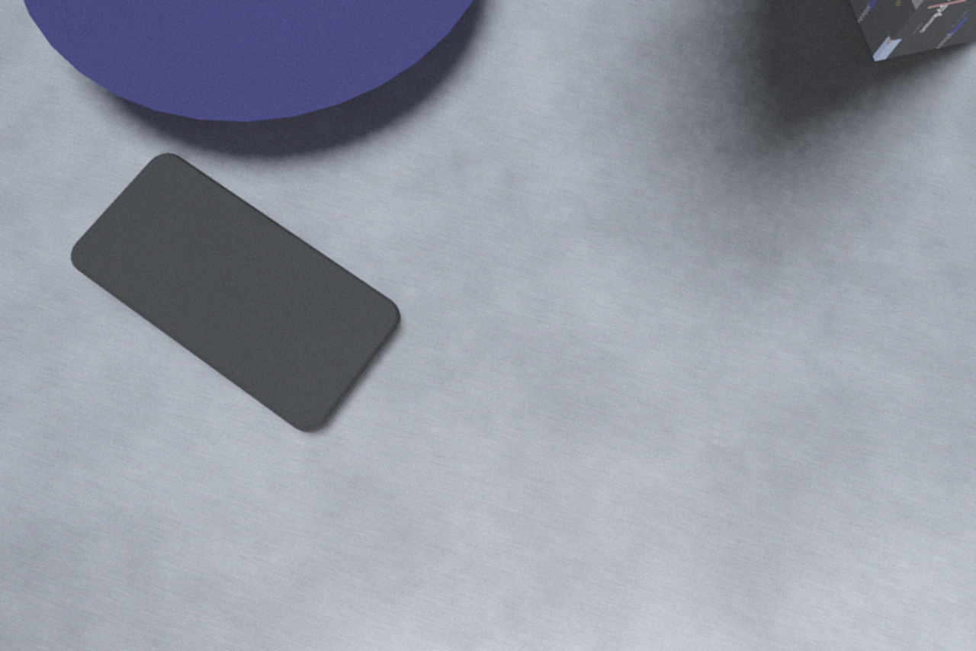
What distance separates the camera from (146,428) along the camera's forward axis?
0.360 m

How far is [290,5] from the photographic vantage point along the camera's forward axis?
41.9cm

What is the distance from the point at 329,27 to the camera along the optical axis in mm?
416

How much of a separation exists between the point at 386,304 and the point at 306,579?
0.421ft

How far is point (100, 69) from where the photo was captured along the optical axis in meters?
0.386

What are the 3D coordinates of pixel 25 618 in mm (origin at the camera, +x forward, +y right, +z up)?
(337, -200, -127)

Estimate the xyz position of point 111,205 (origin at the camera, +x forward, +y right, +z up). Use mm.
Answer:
(382, -184, 59)

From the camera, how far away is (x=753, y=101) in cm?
41.0

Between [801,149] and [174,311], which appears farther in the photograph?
[801,149]

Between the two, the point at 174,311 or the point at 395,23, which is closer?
the point at 174,311

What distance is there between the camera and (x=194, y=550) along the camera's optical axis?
0.345m

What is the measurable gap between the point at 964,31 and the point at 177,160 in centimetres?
41.2

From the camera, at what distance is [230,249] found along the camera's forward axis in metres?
0.376

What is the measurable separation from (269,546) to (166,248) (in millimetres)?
150

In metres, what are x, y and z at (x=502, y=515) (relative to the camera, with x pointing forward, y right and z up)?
(0.350, 0.006, -0.085)

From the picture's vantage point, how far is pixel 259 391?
35.7 cm

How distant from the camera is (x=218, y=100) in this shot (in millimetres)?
385

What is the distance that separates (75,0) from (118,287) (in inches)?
6.30

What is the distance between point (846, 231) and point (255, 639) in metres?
0.338

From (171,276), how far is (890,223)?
354 millimetres

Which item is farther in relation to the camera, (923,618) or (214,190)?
(214,190)
